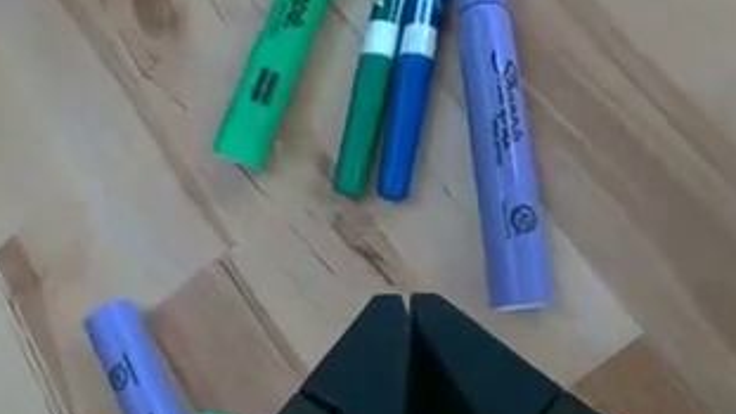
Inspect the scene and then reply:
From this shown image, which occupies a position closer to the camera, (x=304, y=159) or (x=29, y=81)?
(x=304, y=159)

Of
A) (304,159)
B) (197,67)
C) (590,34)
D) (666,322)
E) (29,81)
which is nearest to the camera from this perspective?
(666,322)

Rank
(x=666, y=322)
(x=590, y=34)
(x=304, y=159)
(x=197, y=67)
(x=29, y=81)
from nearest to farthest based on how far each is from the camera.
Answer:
(x=666, y=322) → (x=590, y=34) → (x=304, y=159) → (x=197, y=67) → (x=29, y=81)

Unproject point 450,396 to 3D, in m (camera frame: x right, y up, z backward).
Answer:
(0.008, -0.019, -0.078)

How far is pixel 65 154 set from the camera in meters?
0.294

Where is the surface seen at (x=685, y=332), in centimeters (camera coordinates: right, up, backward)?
(8.6, -3.4, -21.2)

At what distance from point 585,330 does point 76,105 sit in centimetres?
20.6

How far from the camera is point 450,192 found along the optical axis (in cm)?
24.2

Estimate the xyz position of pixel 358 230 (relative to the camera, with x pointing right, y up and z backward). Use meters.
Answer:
(-0.003, -0.008, -0.249)

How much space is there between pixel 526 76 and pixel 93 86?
0.167m

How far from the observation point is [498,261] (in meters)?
0.220

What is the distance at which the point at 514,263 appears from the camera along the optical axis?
217 mm

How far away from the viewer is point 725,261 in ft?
0.696

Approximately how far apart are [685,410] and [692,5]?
0.116 meters

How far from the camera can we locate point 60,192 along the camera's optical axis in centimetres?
29.2

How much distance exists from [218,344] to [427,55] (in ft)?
0.385

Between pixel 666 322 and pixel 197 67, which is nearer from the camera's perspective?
pixel 666 322

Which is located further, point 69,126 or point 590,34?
point 69,126

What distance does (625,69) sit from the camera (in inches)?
9.10

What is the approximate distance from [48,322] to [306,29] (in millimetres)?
144

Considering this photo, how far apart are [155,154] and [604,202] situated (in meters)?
0.158

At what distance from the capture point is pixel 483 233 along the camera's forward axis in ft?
0.748

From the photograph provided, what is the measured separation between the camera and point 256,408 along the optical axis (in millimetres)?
249
